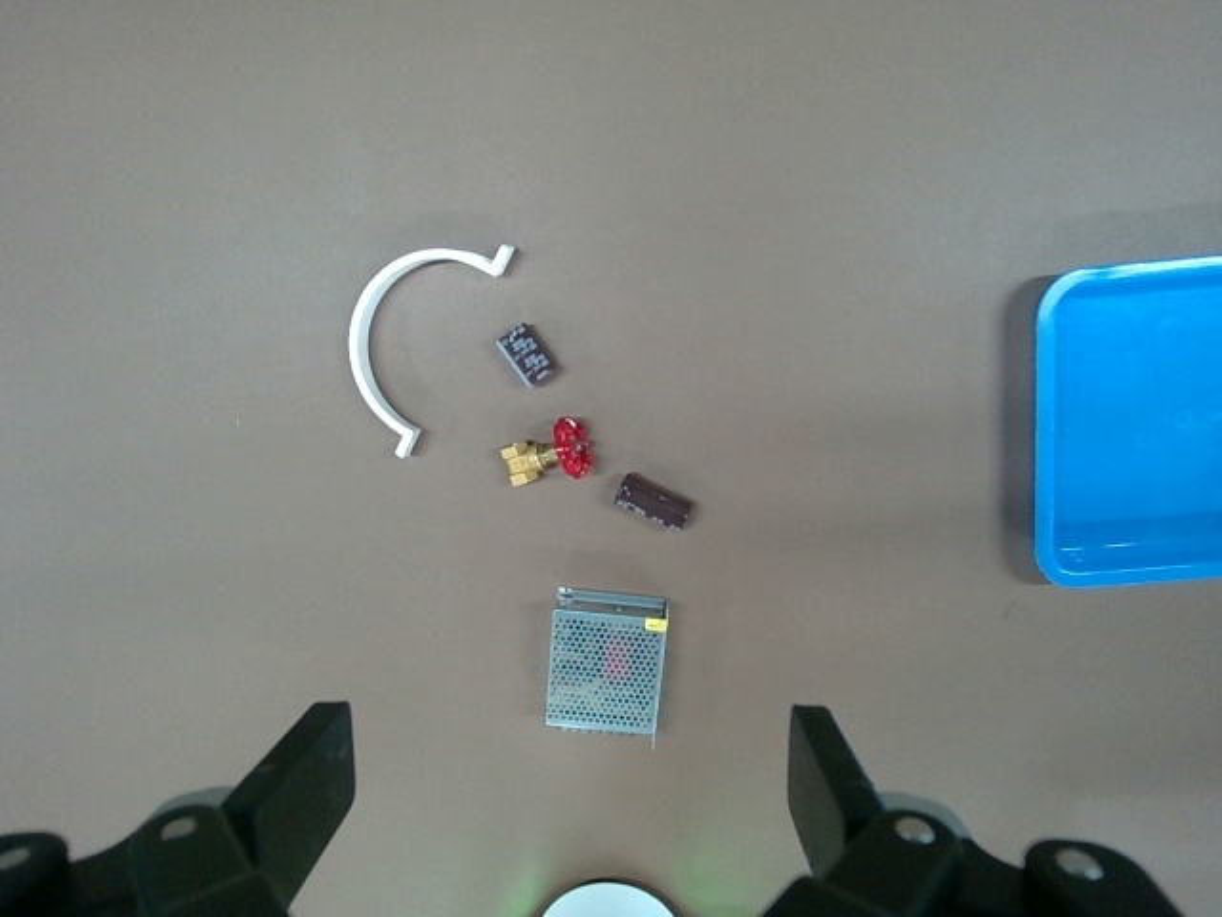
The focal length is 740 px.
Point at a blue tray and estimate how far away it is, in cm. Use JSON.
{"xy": [1131, 333], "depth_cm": 61.0}
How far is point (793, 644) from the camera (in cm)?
67.2
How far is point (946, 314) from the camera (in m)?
0.615
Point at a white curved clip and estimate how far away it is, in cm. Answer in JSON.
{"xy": [493, 266], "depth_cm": 59.8}
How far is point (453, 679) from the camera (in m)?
0.690
